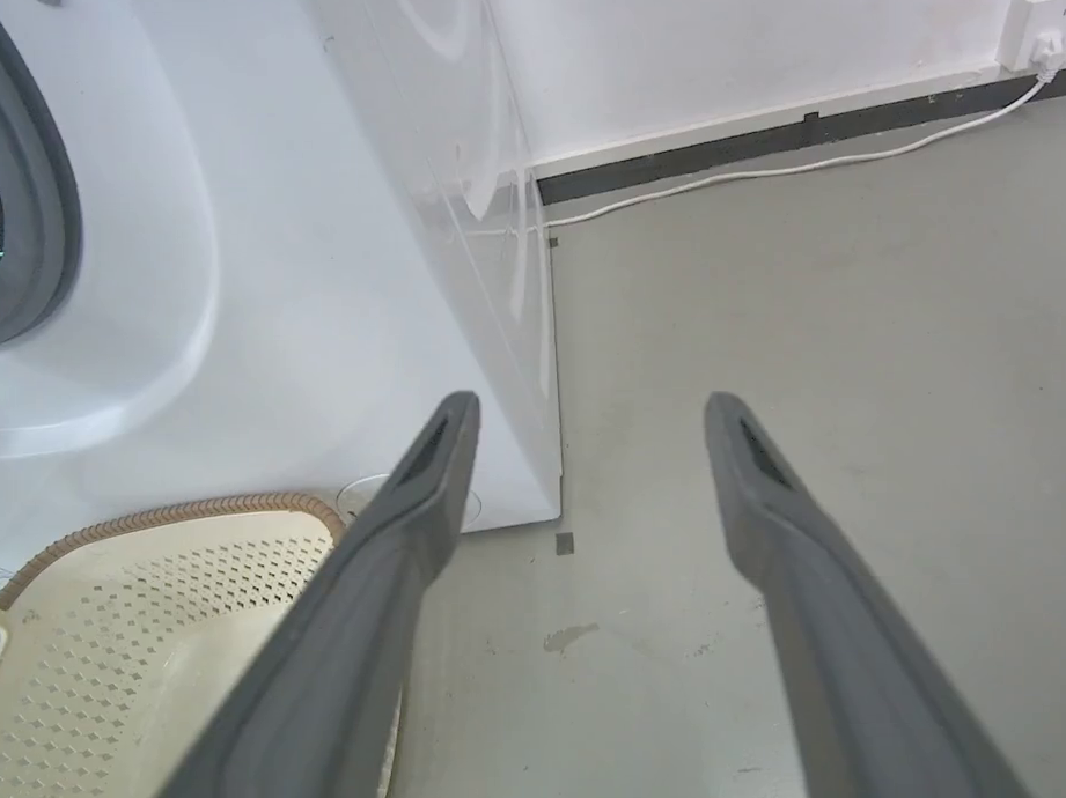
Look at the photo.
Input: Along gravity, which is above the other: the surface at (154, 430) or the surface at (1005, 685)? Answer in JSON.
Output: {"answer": "surface at (154, 430)"}
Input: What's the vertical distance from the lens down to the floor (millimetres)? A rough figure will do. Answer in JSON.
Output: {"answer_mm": 484}
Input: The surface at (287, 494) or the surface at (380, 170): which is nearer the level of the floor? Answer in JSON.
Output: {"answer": "surface at (287, 494)"}
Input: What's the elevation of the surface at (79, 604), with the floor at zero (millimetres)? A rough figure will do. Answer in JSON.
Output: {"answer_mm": 111}
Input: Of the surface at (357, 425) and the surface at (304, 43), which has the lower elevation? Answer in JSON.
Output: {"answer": "surface at (357, 425)"}
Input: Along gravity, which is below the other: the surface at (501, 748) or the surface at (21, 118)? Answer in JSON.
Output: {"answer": "surface at (501, 748)"}
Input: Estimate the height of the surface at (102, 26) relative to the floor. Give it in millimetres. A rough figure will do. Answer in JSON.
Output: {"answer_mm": 449}
